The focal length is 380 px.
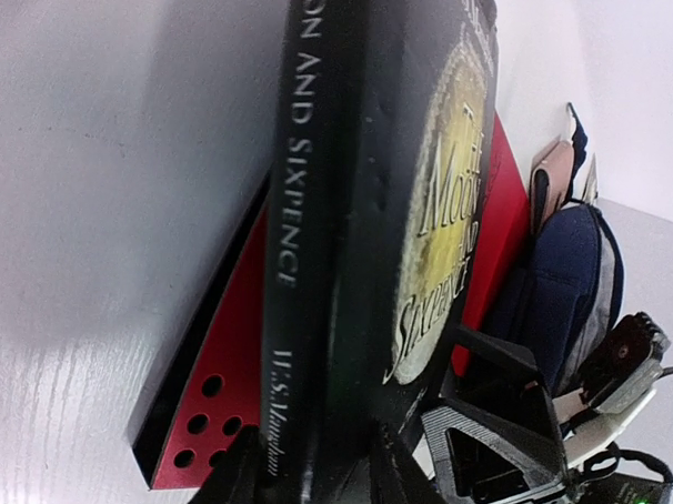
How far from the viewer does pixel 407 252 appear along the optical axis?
0.09 metres

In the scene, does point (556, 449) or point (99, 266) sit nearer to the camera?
point (99, 266)

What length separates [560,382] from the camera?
26.1 centimetres

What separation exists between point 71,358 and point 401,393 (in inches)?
3.95

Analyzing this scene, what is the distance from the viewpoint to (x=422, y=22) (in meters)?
0.07

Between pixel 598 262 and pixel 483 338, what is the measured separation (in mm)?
163

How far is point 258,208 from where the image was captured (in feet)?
0.40

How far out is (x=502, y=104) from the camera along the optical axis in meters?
0.23

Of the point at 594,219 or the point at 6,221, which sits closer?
the point at 6,221

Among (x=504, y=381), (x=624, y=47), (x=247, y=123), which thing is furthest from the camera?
(x=624, y=47)

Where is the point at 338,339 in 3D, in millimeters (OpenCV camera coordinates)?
(0, 15, 64)

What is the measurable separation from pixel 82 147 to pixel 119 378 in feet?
0.23

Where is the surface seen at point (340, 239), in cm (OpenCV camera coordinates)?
(0.1, -0.2, 5.8)

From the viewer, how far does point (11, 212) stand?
2.66 inches

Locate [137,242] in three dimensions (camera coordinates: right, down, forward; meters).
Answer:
(-0.055, -0.002, 0.095)

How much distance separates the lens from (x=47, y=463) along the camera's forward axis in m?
0.09

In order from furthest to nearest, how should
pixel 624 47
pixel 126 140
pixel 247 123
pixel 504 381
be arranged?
1. pixel 624 47
2. pixel 504 381
3. pixel 247 123
4. pixel 126 140

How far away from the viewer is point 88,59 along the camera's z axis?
69mm

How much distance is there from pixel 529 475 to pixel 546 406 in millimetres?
52

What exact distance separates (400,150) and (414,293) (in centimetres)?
4.3

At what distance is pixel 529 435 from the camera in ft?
0.49

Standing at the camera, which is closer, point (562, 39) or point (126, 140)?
point (126, 140)

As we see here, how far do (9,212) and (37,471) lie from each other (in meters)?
0.09
